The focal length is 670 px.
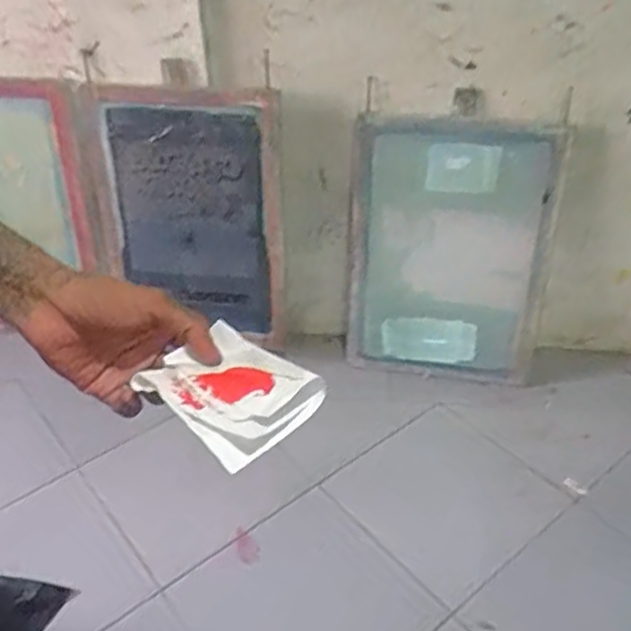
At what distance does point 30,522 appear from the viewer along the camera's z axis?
1405 mm

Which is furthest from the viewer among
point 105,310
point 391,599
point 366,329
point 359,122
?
point 366,329

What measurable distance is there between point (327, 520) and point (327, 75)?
957 mm

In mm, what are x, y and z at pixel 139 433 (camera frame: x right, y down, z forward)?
(-421, 282, 1602)

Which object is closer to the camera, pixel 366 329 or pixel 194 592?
pixel 194 592

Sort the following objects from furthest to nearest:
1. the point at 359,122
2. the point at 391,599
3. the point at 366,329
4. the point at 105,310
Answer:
the point at 366,329, the point at 359,122, the point at 391,599, the point at 105,310

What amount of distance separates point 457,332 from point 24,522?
108.6 centimetres

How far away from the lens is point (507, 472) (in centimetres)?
154.4

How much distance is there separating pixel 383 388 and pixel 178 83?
33.77 inches

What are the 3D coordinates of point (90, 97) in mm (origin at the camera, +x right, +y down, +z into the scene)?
(-515, -498, 1530)

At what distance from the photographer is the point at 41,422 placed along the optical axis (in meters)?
1.69

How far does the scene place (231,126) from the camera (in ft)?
4.78

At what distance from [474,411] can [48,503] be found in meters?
1.02

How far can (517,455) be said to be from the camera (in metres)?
1.59

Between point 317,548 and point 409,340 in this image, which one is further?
point 409,340

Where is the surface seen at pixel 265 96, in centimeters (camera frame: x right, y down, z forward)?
(-10.6, -46.7, 143.0)

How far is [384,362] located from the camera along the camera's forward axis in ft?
5.55

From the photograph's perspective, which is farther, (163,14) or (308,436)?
(308,436)

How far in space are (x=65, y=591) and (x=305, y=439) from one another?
22.81 inches

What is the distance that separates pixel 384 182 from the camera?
1518 millimetres

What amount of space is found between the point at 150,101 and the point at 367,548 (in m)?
1.07

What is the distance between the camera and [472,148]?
1.41m

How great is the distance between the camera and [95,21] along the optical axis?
1.42 meters
